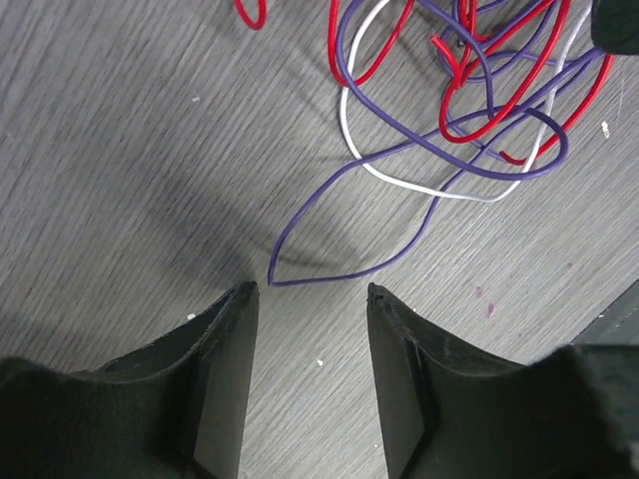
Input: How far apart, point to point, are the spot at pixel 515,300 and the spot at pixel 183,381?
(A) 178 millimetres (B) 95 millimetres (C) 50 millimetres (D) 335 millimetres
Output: A
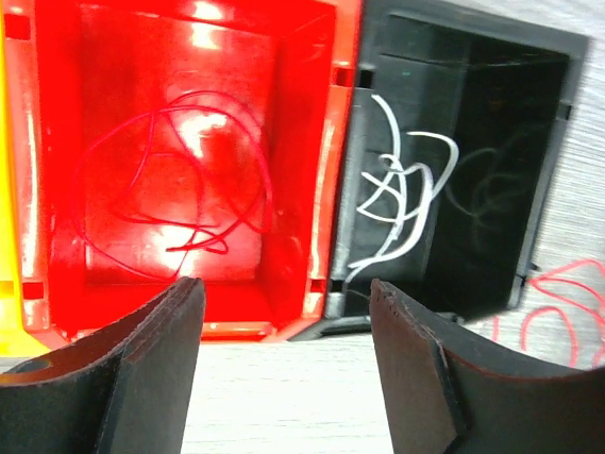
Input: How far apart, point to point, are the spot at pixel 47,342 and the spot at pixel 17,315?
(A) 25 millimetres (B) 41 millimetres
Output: A
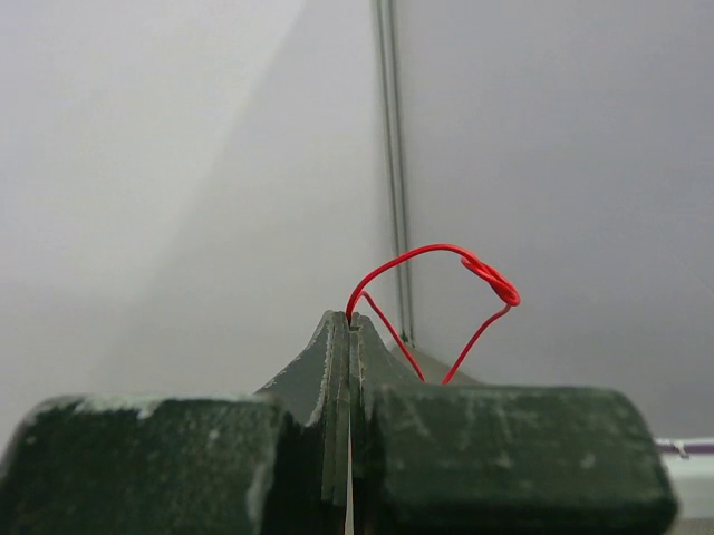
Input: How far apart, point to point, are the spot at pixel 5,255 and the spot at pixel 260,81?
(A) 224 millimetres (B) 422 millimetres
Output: B
